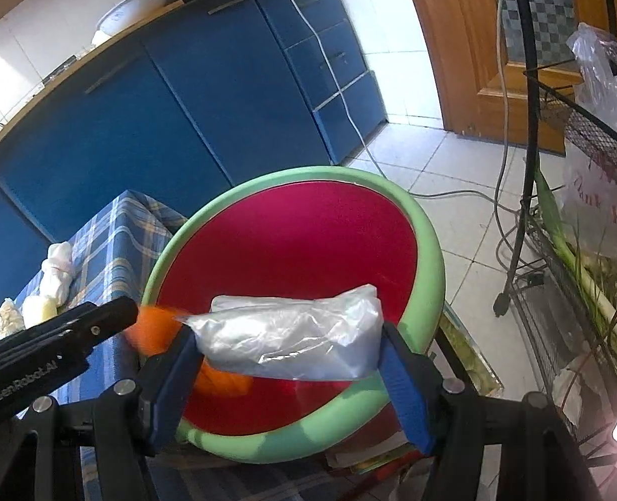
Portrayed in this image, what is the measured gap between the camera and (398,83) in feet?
3.580

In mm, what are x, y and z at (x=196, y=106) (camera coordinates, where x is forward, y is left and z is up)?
(699, 288, 376)

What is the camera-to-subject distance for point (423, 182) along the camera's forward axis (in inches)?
38.24

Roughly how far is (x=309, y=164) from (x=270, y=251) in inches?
31.06

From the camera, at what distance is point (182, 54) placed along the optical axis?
612mm

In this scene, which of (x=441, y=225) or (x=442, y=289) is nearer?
(x=442, y=289)

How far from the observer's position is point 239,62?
731mm

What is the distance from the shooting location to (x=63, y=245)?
0.281 meters

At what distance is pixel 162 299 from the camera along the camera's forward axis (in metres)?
0.260

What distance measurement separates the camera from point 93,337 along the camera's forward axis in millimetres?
131

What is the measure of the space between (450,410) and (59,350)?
0.463 feet

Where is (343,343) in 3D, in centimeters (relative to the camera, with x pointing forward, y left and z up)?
(9.7, -1.2, -3.0)

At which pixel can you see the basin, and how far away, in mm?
(430, 265), 153 mm

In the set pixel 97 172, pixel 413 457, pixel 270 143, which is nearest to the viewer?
pixel 413 457

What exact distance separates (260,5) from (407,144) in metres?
0.759

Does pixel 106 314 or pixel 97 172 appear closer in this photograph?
pixel 106 314

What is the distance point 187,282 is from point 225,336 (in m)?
0.204

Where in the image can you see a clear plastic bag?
(293,340)

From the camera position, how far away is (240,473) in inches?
7.56
